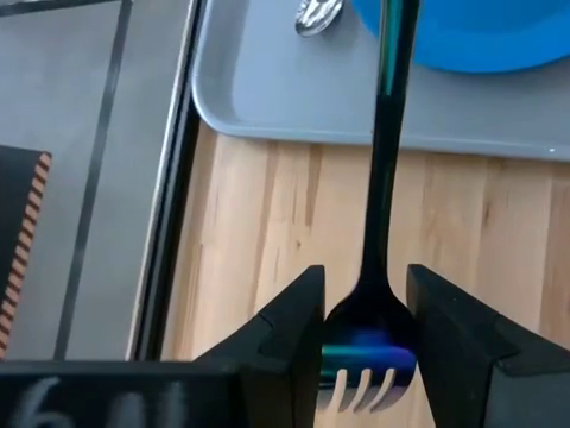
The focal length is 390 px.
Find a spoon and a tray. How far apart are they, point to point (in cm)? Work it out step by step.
Spoon: at (310, 25), depth: about 33.0 cm
Tray: at (283, 85), depth: about 35.8 cm
Offset across the image: about 5.0 cm
Depth offset = 35.8 - 33.0 = 2.8 cm
Distance = sqrt(offset across the image^2 + depth offset^2) = sqrt(5.0^2 + 2.8^2) = 5.7 cm
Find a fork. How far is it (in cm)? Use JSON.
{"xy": [371, 328], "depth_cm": 9.5}
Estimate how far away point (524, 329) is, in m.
0.068
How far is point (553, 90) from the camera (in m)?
0.273
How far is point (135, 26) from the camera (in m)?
1.707
